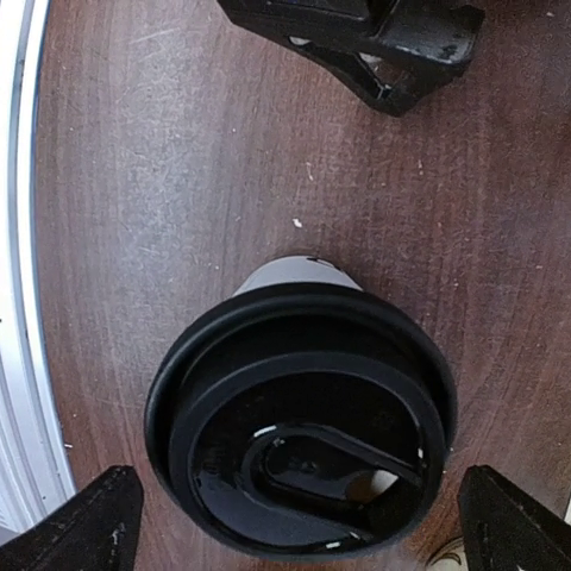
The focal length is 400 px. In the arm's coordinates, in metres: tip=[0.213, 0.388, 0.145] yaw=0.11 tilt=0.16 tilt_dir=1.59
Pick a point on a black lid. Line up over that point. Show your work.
Black lid: pixel (302, 393)
Where the gripper would land: (299, 478)
Gap right in the picture ≈ 0.001 m
Gap up in the picture ≈ 0.028 m
Picture right, in the arm's axes = (cos(yaw), sin(yaw)) = (cos(0.11), sin(0.11)) = (0.994, 0.110)
Picture up, in the arm's axes = (-sin(yaw), cos(yaw)) = (-0.110, 0.994)
Move = gap right × picture right + gap up × picture up = 0.001 × (0.994, 0.110) + 0.028 × (-0.110, 0.994) = (-0.002, 0.028) m
Target = tip + move = (0.213, 0.388) + (-0.002, 0.028) = (0.211, 0.416) m
Distance to move = √((-0.002)² + 0.028²) = 0.028 m
Lined up already (within 0.02 m)? 0.028 ≥ 0.02, so no
